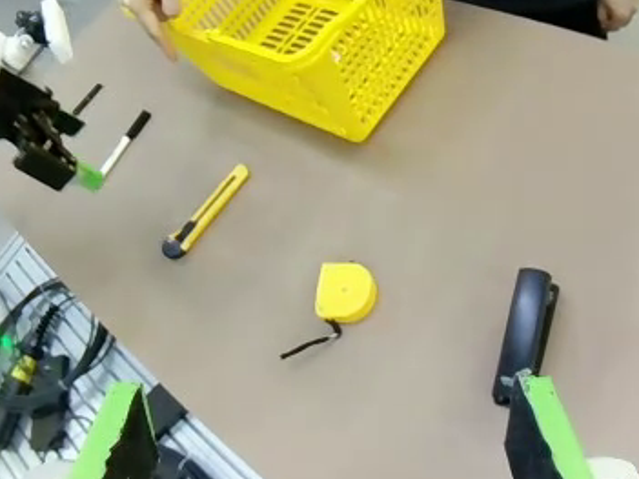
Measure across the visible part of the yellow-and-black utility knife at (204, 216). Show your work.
Physical size ≈ 14.4 cm
Opposite edges: (167, 256), (249, 170)
Size in the image = √((249 − 167)² + (256 − 170)²) = 119 px
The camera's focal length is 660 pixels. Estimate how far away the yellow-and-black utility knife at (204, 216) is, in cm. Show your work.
Depth = focal length × physical size / size in the image = 660 × 14.4 / 119 = 79.9 cm
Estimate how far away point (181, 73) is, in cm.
97.9
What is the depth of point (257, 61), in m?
0.653
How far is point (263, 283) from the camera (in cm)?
71.2
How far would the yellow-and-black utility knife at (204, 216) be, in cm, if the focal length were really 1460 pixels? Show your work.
Depth = focal length × physical size / size in the image = 1460 × 14.4 / 119 = 176.7 cm
